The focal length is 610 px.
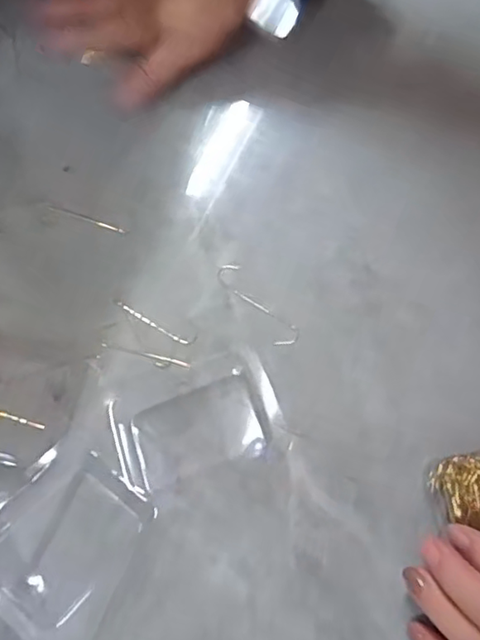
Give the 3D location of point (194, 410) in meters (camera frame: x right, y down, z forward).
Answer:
(-0.026, 0.052, 0.351)

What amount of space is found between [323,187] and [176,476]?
197mm

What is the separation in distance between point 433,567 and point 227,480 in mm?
114

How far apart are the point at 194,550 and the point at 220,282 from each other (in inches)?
5.98

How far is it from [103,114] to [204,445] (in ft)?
0.72

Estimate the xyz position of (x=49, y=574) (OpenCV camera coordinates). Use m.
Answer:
(-0.101, 0.135, 0.330)

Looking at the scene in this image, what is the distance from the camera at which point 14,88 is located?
16.39 inches

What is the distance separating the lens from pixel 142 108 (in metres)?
0.39

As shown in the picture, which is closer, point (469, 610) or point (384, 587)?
point (469, 610)

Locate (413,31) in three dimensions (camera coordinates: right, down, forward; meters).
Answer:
(0.117, -0.196, 0.404)

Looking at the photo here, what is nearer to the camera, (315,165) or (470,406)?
(470,406)

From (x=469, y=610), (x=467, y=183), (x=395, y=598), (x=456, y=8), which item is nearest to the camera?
(x=469, y=610)

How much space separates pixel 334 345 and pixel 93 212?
0.17m

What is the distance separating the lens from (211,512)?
1.101 ft

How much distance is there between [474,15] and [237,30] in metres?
0.17

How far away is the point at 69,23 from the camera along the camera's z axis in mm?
414

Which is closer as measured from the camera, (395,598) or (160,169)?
(395,598)

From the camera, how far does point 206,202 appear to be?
386 mm

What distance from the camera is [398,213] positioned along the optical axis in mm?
372

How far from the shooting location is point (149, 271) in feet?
1.23

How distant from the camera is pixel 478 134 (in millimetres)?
382

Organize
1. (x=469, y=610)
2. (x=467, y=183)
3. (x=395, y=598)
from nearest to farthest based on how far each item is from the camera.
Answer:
(x=469, y=610) → (x=395, y=598) → (x=467, y=183)

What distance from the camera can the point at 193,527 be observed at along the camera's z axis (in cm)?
33.4
